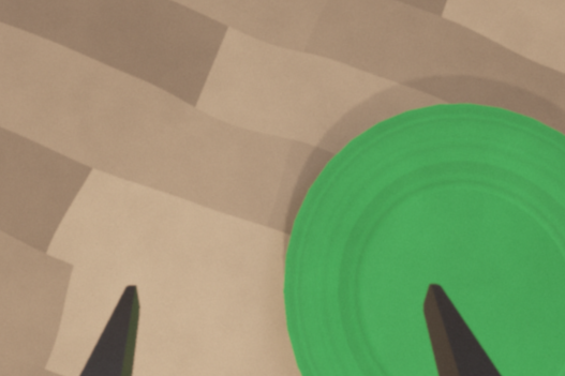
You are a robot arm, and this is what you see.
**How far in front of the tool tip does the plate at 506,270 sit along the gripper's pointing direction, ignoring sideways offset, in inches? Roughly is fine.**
For the fingertips to be even with the plate at 506,270, the arm must advance 7 in.

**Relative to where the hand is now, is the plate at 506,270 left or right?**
For alignment with the plate at 506,270, the direction of travel is right.

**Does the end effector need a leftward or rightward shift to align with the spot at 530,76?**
From the hand's current position, the spot at 530,76 is to the right.

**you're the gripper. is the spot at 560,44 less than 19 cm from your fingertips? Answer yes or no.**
No.

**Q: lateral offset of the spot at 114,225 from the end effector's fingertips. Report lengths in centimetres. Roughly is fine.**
Relative to the jaws, the side-to-side position of the spot at 114,225 is 8 cm left.

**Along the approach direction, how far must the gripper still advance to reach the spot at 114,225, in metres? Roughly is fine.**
The forward offset of the spot at 114,225 from the gripper's fingertips along the gripper's axis is 0.18 m.

